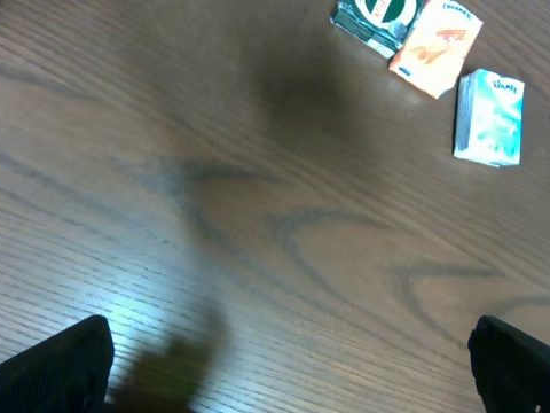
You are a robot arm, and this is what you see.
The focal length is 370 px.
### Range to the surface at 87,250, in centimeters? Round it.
25 cm.

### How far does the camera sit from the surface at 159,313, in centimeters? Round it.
26 cm.

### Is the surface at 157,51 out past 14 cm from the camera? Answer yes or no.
Yes.

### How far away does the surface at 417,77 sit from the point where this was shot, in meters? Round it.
0.30 m.

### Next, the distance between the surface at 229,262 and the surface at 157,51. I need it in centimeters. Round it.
16 cm.

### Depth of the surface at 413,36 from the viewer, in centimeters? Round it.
29 cm.

